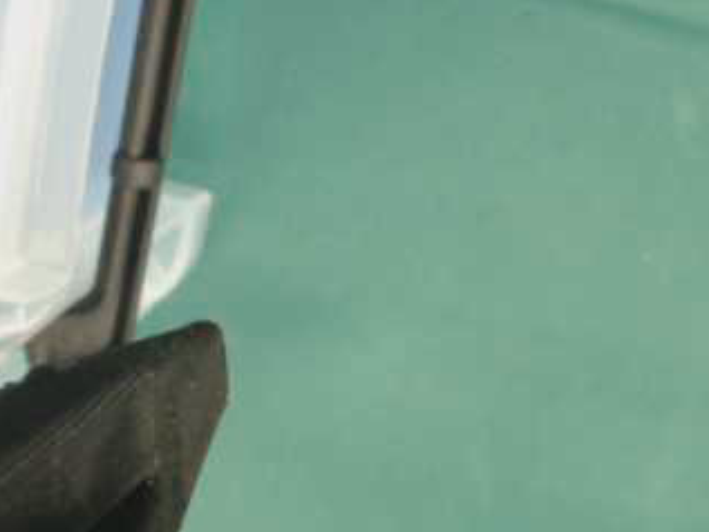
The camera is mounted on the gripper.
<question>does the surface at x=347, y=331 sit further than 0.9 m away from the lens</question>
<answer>no</answer>
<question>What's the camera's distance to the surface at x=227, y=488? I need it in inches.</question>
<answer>16.5 in</answer>
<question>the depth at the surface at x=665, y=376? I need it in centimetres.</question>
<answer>38.5 cm</answer>
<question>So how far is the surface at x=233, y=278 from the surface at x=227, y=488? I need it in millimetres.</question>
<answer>63 mm</answer>
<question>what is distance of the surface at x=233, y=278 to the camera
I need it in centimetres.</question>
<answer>40.1 cm</answer>
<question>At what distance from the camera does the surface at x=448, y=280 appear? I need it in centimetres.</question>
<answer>39.0 cm</answer>
